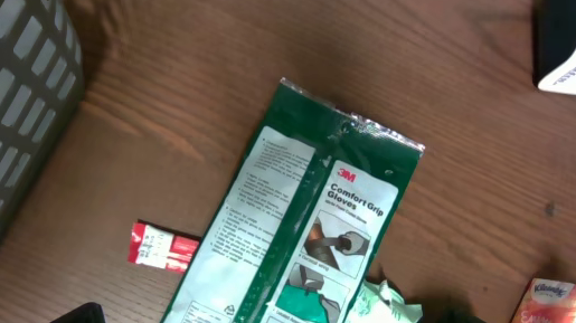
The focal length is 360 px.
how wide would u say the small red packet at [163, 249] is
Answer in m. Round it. 0.03 m
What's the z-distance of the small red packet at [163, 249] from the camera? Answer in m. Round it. 0.30 m
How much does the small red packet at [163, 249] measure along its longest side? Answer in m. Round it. 0.05 m
